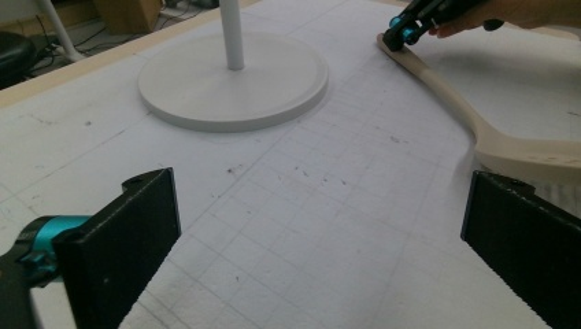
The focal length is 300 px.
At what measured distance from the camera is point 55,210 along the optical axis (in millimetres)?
199

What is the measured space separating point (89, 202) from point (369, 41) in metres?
0.405

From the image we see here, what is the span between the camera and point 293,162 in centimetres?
24.1

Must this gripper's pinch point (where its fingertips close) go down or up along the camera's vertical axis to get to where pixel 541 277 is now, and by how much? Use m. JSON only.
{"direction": "down", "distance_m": 0.020}

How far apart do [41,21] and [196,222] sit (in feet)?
7.485

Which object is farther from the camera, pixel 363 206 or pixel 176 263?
pixel 363 206

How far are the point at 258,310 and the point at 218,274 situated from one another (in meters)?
0.031

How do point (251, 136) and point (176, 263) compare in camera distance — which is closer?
point (176, 263)

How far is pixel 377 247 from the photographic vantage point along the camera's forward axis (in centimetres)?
18.4

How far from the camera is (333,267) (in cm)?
17.4

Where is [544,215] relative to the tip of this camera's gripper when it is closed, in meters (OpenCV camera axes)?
(0.049, 0.006, -0.044)

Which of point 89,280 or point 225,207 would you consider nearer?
point 89,280

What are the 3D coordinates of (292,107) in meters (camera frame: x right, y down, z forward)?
(0.003, -0.053, 0.281)

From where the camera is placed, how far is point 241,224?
195 mm

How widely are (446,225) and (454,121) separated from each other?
0.136 meters

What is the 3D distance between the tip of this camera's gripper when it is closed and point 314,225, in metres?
0.090

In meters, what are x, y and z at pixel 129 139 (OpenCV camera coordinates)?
(-0.140, -0.021, 0.258)

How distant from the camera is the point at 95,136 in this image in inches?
10.26

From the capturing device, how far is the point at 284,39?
1.324 ft

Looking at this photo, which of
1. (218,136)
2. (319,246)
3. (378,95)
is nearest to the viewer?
(319,246)

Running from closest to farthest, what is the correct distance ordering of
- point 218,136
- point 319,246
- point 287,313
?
point 287,313
point 319,246
point 218,136

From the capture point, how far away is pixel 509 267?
0.079m

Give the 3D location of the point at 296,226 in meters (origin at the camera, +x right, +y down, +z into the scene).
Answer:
(0.005, 0.041, 0.194)

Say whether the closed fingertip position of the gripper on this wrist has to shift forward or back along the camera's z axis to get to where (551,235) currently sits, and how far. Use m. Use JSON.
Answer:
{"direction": "back", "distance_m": 0.045}

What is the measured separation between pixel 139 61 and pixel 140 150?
187 mm

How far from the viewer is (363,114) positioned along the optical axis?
0.967 ft

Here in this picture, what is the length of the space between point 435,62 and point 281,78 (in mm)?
214
